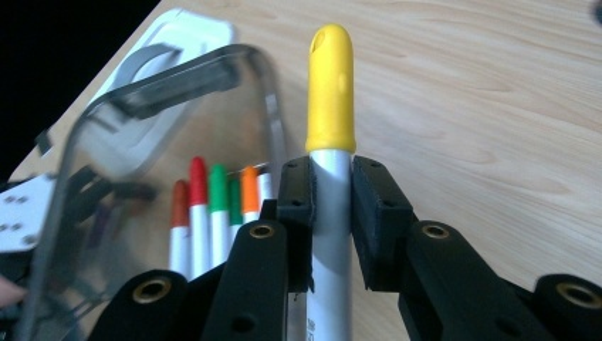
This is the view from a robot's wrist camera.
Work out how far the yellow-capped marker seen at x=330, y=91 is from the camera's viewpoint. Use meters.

0.110 meters

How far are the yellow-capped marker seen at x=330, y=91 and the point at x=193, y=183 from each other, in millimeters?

210 millimeters

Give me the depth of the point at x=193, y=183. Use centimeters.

28.5 centimeters

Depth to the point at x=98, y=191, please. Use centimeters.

31.5 centimeters

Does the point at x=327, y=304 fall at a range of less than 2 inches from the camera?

no

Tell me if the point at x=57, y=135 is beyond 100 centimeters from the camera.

no

